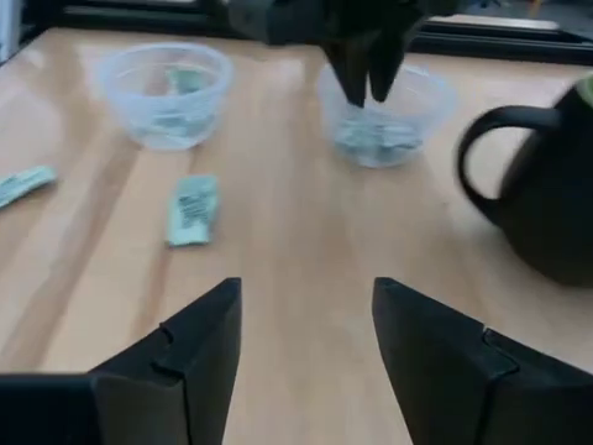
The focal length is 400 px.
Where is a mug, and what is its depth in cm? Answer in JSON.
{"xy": [575, 210], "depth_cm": 20.3}
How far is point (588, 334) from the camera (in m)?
0.219
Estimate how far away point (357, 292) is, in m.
0.231
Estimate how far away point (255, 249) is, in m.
0.251
